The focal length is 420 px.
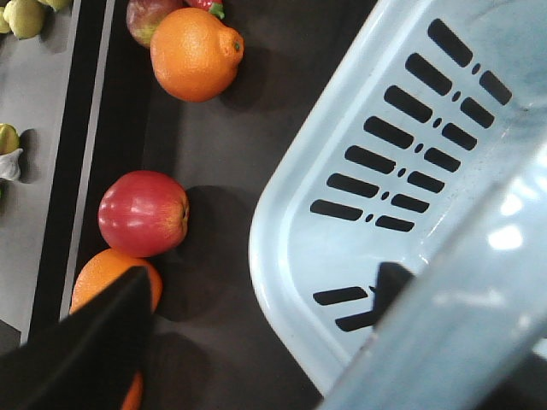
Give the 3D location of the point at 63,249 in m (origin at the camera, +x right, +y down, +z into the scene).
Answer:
(-0.278, 0.088, 0.595)

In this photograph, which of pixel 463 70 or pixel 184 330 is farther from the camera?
pixel 184 330

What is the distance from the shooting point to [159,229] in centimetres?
42.6

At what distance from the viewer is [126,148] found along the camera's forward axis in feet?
1.804

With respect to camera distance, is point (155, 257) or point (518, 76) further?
point (155, 257)

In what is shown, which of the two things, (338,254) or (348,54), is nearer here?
(348,54)

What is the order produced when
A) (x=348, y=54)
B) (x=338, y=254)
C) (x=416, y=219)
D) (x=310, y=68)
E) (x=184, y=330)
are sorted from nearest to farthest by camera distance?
(x=348, y=54), (x=338, y=254), (x=416, y=219), (x=310, y=68), (x=184, y=330)

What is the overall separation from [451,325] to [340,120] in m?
0.122

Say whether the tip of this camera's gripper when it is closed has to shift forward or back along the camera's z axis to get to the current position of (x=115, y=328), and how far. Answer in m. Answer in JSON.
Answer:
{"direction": "back", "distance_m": 0.028}

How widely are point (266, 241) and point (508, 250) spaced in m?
0.146

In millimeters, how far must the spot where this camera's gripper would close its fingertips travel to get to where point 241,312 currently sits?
302

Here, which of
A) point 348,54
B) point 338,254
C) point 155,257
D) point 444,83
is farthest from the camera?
point 155,257

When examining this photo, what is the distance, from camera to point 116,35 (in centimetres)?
53.6

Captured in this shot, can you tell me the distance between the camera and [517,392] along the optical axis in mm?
62

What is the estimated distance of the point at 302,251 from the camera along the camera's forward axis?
0.698ft

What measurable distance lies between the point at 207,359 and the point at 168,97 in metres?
0.318

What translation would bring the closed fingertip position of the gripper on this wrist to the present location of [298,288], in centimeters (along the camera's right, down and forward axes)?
(1.7, 1.8, 8.1)

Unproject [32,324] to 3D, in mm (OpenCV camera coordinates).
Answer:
(-306, 183, 569)

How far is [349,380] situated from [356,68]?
143mm

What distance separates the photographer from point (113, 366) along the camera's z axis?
92 millimetres

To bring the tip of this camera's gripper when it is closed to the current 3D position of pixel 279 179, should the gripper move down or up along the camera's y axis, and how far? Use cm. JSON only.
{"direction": "up", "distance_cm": 3.3}

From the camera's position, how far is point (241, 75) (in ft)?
1.491

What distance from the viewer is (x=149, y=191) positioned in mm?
426

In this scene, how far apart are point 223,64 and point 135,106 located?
195mm

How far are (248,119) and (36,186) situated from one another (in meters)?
0.543

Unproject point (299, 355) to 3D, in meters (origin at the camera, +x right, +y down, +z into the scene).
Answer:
(0.015, 0.070, 0.177)

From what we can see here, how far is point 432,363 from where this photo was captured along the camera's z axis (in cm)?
8.5
